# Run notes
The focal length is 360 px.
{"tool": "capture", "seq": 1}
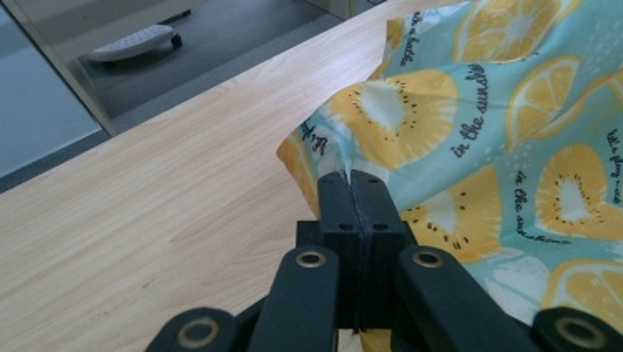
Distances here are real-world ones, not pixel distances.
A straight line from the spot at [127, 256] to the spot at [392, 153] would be 0.264 m long.
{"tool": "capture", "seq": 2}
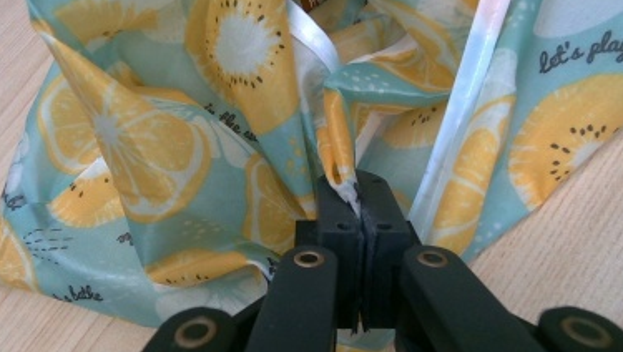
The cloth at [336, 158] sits 0.093 m from the camera.
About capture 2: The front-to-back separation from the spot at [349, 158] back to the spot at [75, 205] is 0.042 m.
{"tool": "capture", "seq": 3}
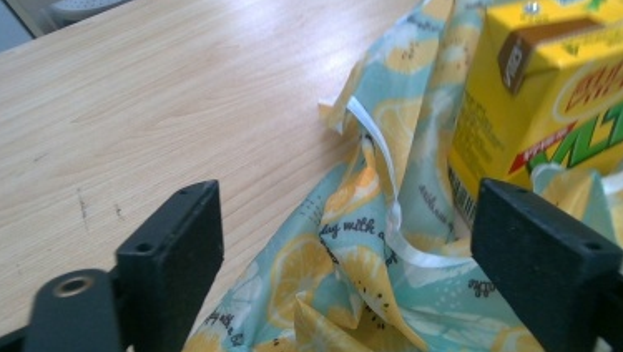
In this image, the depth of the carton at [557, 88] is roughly 0.117 m.
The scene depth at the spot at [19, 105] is 0.322 m.
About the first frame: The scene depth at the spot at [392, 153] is 0.142 m.
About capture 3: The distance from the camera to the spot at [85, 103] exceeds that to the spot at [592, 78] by 0.192 m.
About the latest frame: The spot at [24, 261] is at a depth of 0.216 m.
